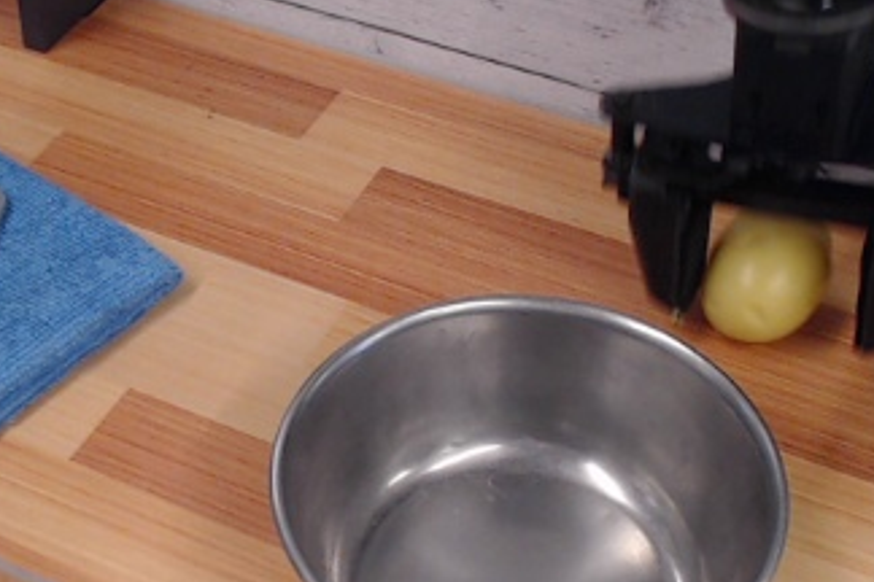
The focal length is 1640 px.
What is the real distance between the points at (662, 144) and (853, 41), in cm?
6.8
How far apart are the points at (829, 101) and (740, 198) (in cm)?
4.8
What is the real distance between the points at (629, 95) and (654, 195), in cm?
2.8
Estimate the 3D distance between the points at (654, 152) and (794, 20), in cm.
6.9
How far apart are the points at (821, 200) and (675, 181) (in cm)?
3.8
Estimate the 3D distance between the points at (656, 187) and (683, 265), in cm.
2.9
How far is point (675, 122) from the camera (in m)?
0.43
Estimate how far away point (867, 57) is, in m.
0.42
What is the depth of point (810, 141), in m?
0.41
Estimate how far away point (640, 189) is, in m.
0.45
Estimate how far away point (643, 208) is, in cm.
44.9
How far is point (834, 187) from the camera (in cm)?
43.5
